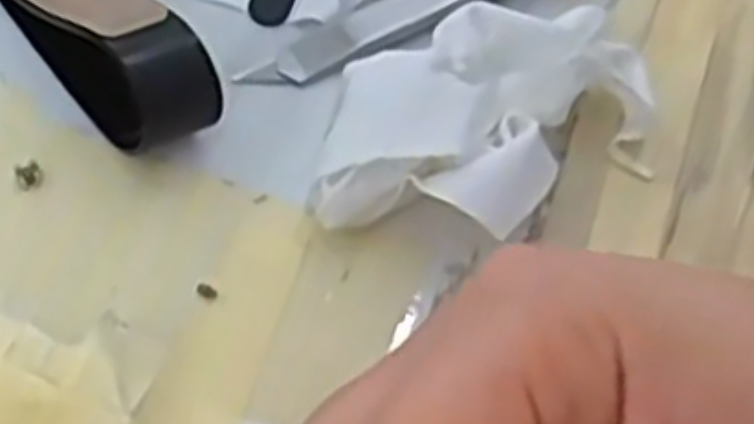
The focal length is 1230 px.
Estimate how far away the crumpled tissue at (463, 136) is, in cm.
26.7
